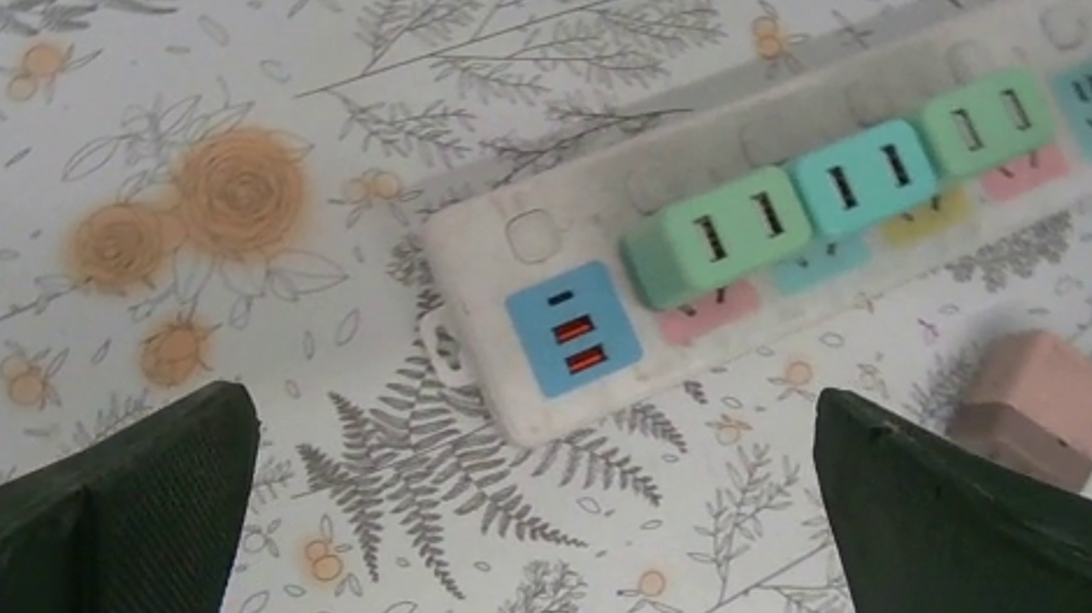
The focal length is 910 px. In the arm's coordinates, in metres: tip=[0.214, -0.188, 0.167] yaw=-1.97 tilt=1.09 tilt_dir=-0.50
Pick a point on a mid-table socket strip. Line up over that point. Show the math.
Mid-table socket strip: at (491, 231)
Where the gripper would land: (453, 442)
Offset right in the image ≈ 0.008 m
Offset up in the image ≈ 0.063 m
Image right, in the arm's axes = (cos(yaw), sin(yaw)) = (cos(-1.97), sin(-1.97)) = (-0.389, -0.921)
Image up, in the arm's axes = (-sin(yaw), cos(yaw)) = (0.921, -0.389)
Move = offset right × image right + offset up × image up = 0.008 × (-0.389, -0.921) + 0.063 × (0.921, -0.389) = (0.055, -0.032) m
Target = tip + move = (0.214, -0.188) + (0.055, -0.032) = (0.269, -0.220) m
Length of the move = √(0.055² + (-0.032)²) = 0.064 m
Lined up before moving (within 0.02 m)? 0.064 ≥ 0.02, so no
